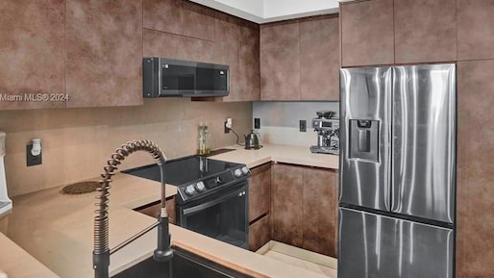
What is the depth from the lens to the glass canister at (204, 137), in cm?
313.3
